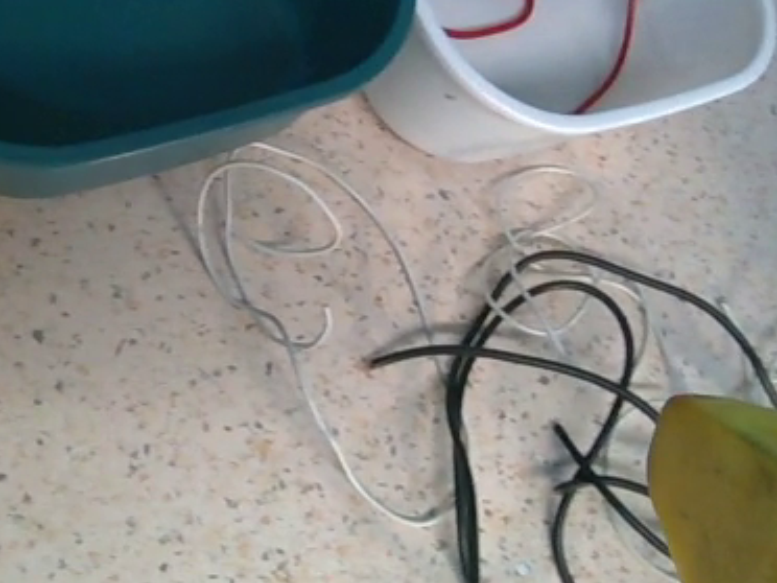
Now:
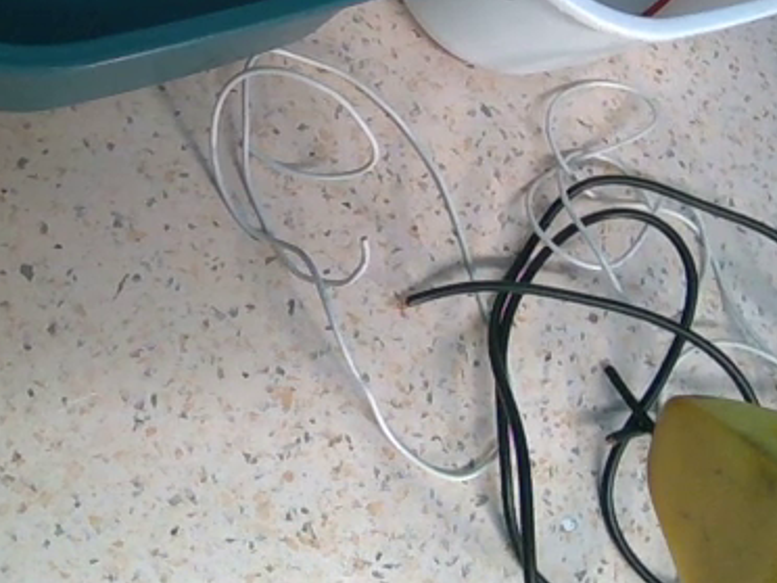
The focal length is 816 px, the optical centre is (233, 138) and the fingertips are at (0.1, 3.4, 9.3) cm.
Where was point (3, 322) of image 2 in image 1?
[17, 380]
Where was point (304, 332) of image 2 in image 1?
[279, 391]
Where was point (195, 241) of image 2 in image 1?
[184, 310]
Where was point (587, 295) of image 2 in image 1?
[536, 358]
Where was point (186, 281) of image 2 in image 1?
[176, 345]
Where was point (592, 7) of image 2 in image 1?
[519, 108]
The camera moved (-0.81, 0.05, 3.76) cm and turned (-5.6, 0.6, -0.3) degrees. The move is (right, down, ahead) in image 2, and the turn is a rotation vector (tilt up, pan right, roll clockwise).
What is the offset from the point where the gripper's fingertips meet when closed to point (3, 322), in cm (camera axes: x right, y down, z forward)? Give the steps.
Same point in image 1: (17, 380)
Lens distortion: small
Corrected for the turn = (17, 380) rotated by (5.6, -0.6, 0.3) degrees = (12, 295)
Parallax in y = 295 - 322 = -27 px
Pixels from centre = 295 - 138 = 157 px
Depth = (focal length * move down - pixels from centre * move ahead) / parallax = (816 * 0.05 - 157 * 3.76) / (-27) = (40.8 - 590.32) / (-27) = -549.52 / (-27) = 20.4 cm
Right of the camera = (x - centre x) * depth / focal length = (3 - 233) * 20.4 / 816 = -5.8 cm
Down from the camera = (y - centre y) * depth / focal length = (322 - 138) * 20.4 / 816 = 4.6 cm
Offset = (right, down, depth) - fingertips = (-5.8, 4.6, 20.4) - (0.1, 3.4, 9.3) = (-5.9, 1.2, 11.1) cm
Between the fingers? no
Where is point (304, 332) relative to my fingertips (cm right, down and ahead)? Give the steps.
Same point in image 1: (279, 391)
Lens distortion: small
Corrected for the turn = (279, 391) rotated by (5.6, -0.6, 0.3) degrees = (268, 306)
Parallax in x = 268 - 304 = -36 px
Pixels from centre = 268 - 233 = 35 px
Depth = (focal length * move right - pixels from centre * move ahead) / parallax = (816 * (-0.81) - 35 * 3.76) / (-36) = (-660.96 - 131.6) / (-36) = -792.56 / (-36) = 22.0 cm
Right of the camera = (x - centre x) * depth / focal length = (304 - 233) * 22.0 / 816 = 1.9 cm
Down from the camera = (y - centre y) * depth / focal length = (332 - 138) * 22.0 / 816 = 5.2 cm
Offset = (right, down, depth) - fingertips = (1.9, 5.2, 22.0) - (0.1, 3.4, 9.3) = (1.8, 1.8, 12.7) cm
Between the fingers? no
